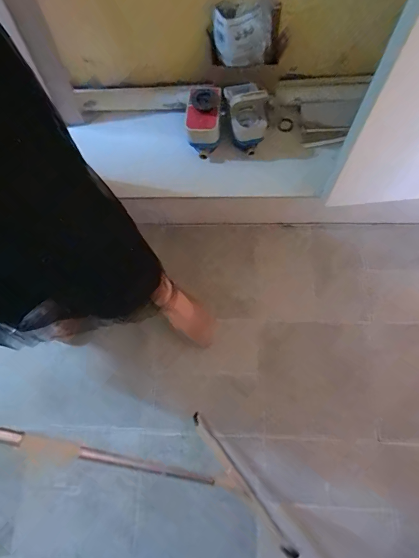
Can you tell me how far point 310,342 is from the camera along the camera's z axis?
3.103 ft

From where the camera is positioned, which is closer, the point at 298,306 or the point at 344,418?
the point at 344,418

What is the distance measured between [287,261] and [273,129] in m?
0.384

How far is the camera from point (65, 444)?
0.882m

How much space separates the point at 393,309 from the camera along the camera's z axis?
951 mm

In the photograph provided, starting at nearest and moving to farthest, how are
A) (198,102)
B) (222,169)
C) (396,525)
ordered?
(396,525) → (198,102) → (222,169)

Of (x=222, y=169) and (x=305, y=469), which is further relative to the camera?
(x=222, y=169)

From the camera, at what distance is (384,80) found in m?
0.628

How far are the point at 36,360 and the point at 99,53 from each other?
2.849 feet

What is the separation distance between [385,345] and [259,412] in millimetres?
373

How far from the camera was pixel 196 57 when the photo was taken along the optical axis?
3.085 ft

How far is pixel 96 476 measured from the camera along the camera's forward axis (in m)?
0.871

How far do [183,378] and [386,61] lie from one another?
2.644 ft

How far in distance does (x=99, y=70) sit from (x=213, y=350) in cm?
86.7

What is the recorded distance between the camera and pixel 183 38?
0.928 meters

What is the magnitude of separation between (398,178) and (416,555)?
0.834 metres

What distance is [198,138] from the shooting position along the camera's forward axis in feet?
3.085

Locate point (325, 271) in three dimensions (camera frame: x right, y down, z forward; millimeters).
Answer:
(332, -20, 1013)

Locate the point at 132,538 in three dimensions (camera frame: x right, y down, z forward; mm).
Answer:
(-180, 607, 828)

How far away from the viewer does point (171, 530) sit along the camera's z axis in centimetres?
84.3

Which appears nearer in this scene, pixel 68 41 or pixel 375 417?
pixel 375 417

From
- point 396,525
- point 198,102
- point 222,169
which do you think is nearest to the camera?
point 396,525

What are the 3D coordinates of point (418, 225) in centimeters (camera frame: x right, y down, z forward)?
(58.7, -15.1, 99.2)
